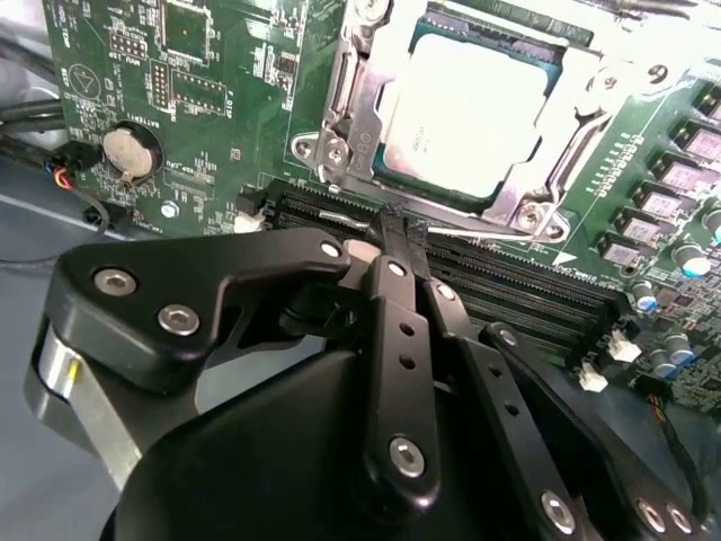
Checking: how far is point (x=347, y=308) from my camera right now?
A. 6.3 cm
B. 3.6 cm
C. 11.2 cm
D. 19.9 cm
C
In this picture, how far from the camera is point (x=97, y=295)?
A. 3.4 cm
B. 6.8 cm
B
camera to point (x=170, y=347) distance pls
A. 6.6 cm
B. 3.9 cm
A
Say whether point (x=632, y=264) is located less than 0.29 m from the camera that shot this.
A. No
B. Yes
B
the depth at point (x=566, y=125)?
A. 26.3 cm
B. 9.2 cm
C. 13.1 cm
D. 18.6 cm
C
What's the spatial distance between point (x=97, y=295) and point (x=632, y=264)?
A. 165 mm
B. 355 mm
A
